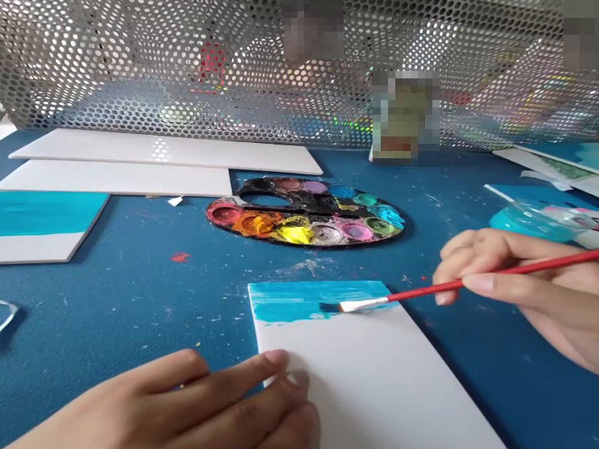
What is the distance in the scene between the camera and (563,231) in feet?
1.06

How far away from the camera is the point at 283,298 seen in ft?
0.64

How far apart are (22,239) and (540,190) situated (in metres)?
0.69

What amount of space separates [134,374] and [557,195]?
620 mm

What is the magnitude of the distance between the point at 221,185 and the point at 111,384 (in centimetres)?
25.2

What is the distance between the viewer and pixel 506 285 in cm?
15.7

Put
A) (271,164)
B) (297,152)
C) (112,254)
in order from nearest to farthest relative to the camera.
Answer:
(112,254) < (271,164) < (297,152)

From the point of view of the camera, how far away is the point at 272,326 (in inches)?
6.97

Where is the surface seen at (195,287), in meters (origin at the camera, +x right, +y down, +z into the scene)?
(-0.077, 0.062, 0.188)

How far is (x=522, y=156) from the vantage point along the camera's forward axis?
0.60 meters

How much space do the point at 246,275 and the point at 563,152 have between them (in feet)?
2.41

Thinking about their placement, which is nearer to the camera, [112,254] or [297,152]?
[112,254]

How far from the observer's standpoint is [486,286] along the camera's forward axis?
0.542 feet

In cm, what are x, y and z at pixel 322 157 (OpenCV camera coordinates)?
(3.7, -15.3, 45.2)

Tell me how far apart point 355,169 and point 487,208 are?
18.6 centimetres

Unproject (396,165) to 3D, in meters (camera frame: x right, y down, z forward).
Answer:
(0.164, -0.138, 0.487)

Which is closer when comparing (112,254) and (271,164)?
(112,254)

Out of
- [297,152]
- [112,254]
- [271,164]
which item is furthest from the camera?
[297,152]

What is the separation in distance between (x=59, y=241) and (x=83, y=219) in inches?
1.35

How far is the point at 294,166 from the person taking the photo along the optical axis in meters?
0.38

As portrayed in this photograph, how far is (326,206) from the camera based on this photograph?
313mm

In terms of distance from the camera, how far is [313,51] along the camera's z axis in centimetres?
133.6
